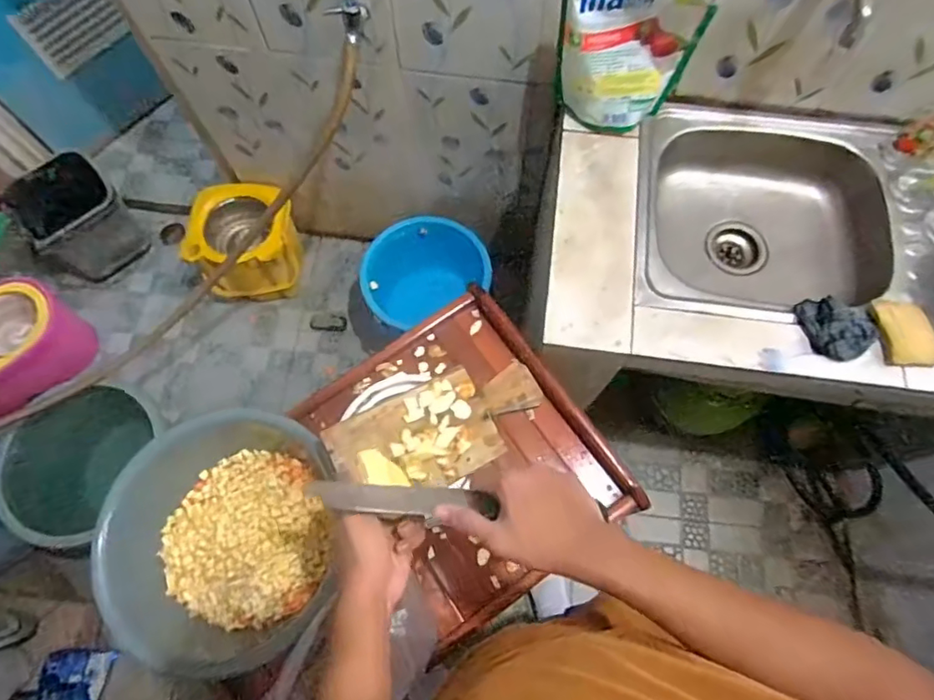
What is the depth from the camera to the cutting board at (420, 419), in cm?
65.4
